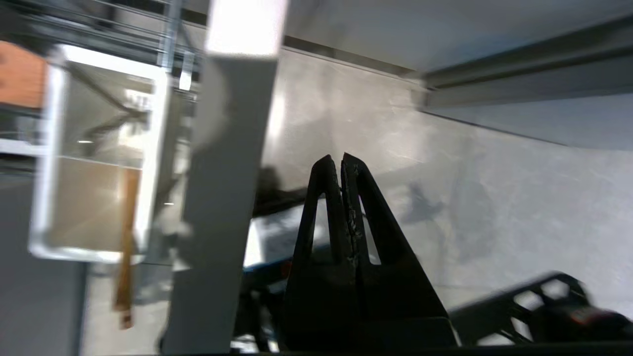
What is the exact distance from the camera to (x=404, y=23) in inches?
21.24

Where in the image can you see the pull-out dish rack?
(163, 30)

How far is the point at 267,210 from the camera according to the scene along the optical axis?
69.3 cm

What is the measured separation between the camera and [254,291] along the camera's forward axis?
0.69 meters

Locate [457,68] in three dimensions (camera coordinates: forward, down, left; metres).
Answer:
(0.716, -0.256, -0.319)

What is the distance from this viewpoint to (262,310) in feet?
2.20

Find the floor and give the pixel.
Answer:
(445, 163)

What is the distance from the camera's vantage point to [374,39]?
2.085 ft

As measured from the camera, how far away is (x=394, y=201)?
102.4cm

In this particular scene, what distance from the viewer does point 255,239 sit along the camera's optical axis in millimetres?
659

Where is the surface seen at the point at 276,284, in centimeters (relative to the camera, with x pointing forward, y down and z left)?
(68.8, 21.7, 8.3)

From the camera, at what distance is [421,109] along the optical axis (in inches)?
37.75
